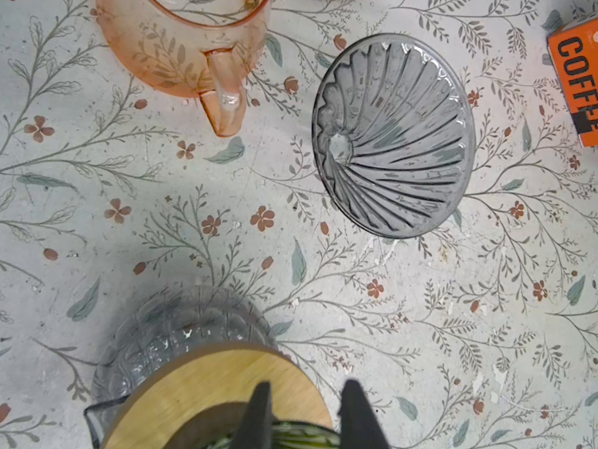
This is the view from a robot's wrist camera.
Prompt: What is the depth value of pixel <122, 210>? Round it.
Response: 10 inches

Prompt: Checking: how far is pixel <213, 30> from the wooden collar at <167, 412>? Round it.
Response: 6 inches

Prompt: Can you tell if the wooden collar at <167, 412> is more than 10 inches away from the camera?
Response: No

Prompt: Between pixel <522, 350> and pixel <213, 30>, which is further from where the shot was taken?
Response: Pixel <522, 350>

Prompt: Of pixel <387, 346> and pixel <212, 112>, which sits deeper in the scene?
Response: Pixel <387, 346>

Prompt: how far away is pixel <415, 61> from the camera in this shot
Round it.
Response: 9 inches

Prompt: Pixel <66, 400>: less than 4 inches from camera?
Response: No

